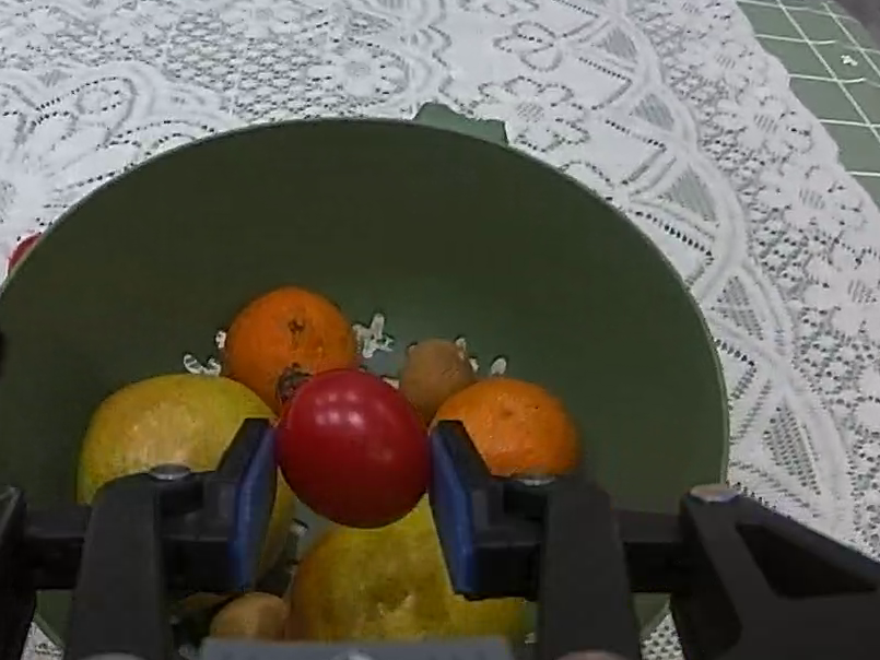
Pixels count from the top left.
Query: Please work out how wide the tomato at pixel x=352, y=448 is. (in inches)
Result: It's about 1.2 inches across.
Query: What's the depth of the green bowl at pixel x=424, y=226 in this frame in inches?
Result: Maybe 11.1 inches.
